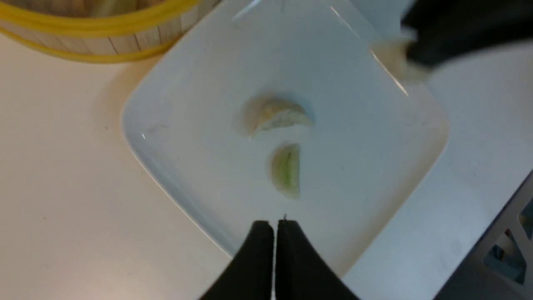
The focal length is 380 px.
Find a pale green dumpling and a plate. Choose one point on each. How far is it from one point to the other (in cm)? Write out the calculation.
Pale green dumpling: pixel (285, 161), depth ≈ 33.7 cm
Plate: pixel (282, 49), depth ≈ 34.7 cm
Difference across the image ≈ 10.3 cm
Depth difference = 34.7 − 33.7 = 1.0 cm
Straight-line distance = √(difference across the image² + depth difference²) = √(10.3² + 1.0²) = 10.3 cm
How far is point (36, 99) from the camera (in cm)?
29.9
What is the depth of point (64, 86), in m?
0.304
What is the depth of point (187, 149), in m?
0.320
